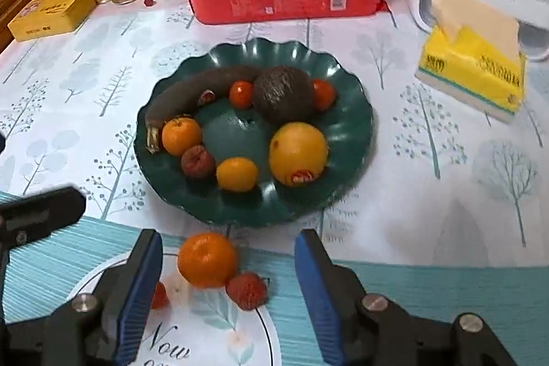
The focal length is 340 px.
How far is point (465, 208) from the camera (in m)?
0.257
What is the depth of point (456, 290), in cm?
21.6
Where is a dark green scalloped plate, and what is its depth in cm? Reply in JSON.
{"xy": [354, 144], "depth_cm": 29.7}
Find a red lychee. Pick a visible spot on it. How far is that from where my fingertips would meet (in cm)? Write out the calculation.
Where the fingertips would meet: pixel (230, 241), depth: about 12.9 cm
Red lychee: pixel (245, 290), depth: about 23.0 cm
Forward = object depth - fingertip depth = 23.0 - 12.9 = 10.1 cm
Right of the fingertips: about 1.2 cm
Down from the fingertips: about 6.6 cm
Distance = sqrt(forward^2 + right^2 + down^2) = sqrt(10.1^2 + 1.2^2 + 6.6^2) = 12.1 cm
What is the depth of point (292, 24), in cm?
46.0
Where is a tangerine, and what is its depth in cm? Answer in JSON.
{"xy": [207, 259], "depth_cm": 24.2}
